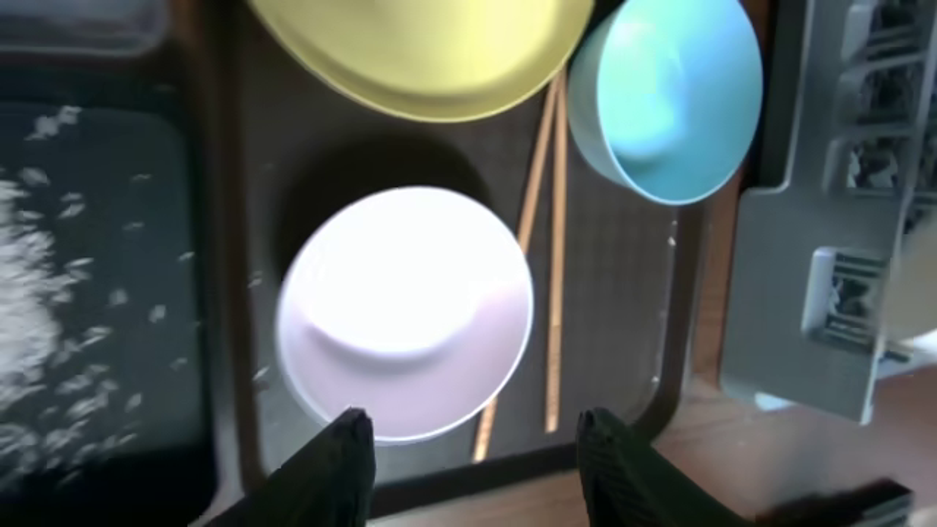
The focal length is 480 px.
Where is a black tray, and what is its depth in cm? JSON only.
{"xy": [327, 151], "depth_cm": 23.2}
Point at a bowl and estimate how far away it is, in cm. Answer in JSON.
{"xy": [665, 73], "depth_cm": 30.0}
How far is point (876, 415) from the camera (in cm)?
49.5
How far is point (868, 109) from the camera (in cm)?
28.0
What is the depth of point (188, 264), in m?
0.217
